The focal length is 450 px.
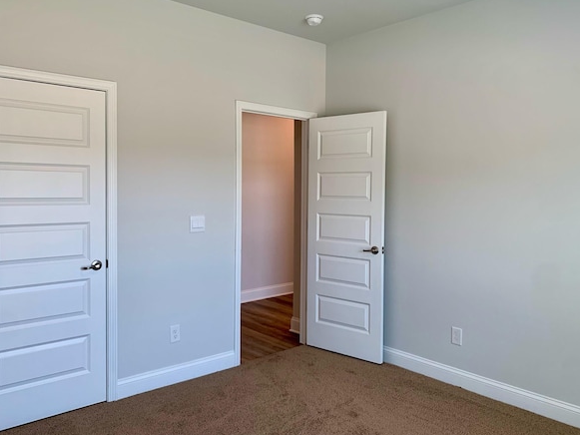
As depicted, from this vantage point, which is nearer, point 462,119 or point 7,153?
point 7,153

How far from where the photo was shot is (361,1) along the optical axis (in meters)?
3.18

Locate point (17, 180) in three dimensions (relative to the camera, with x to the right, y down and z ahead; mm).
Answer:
(-1613, -223, 2692)

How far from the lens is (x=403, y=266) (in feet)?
12.0

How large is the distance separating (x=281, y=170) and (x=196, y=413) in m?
3.85

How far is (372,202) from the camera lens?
12.0ft

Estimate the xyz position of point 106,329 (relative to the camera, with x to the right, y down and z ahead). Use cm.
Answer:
(-123, 75, 306)

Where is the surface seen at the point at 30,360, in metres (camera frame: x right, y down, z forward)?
(-1.58, 0.87, 2.79)

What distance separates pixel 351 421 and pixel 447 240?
58.2 inches

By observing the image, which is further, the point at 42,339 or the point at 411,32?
the point at 411,32

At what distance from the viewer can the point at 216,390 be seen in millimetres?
3264

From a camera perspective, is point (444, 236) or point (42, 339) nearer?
point (42, 339)

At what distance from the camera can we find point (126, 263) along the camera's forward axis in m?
3.13

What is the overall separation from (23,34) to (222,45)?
1.39m

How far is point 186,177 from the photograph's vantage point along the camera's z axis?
11.1 feet

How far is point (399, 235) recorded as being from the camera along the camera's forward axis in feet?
12.1

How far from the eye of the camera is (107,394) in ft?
10.1

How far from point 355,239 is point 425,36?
172 cm

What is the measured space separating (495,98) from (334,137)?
1334mm

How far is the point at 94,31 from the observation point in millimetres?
2927

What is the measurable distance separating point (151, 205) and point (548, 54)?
112 inches
